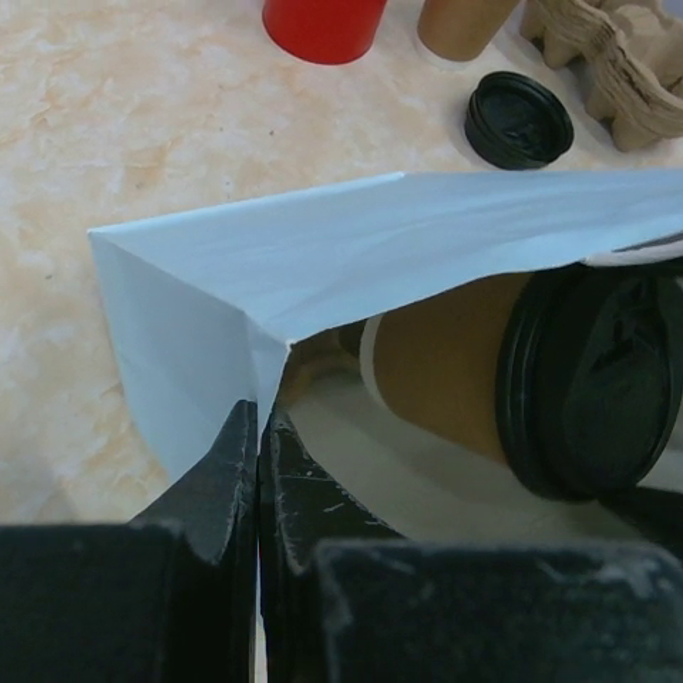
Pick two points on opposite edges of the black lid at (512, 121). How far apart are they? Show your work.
Actual span ≈ 9.2 cm
Opposite edges: (470, 101), (567, 149)
Span in the image = √((567 − 470)² + (149 − 101)²) = 108 px
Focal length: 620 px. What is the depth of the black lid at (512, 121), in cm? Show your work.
Depth = focal length × actual span / span in the image = 620 × 9.2 / 108 = 52.8 cm
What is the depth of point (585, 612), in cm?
3.1
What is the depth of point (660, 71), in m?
0.553
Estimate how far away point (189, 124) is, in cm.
49.4
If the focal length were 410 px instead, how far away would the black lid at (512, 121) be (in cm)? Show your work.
Depth = focal length × actual span / span in the image = 410 × 9.2 / 108 = 34.9 cm
